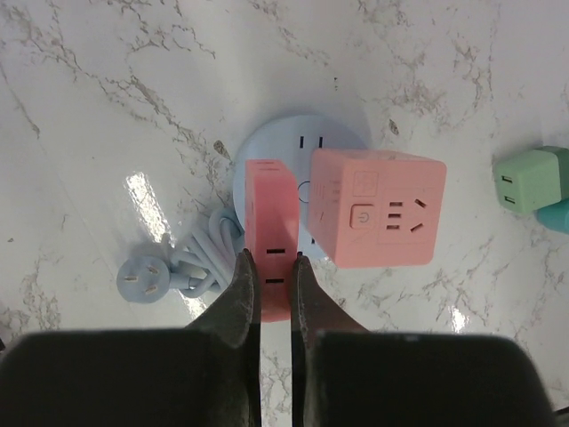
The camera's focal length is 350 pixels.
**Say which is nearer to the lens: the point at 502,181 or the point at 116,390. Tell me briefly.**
That's the point at 116,390.

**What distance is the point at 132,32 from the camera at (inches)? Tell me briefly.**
That's 8.6 in.

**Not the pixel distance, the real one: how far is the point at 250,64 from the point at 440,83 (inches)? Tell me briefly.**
Somewhere around 5.5 in.

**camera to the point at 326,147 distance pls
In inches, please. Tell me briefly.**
The camera is 9.0 in from the point at 326,147.

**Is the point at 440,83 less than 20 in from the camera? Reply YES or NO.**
YES

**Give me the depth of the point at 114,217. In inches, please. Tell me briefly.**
That's 9.9 in.

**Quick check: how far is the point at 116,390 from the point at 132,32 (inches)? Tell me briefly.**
About 9.6 in apart.

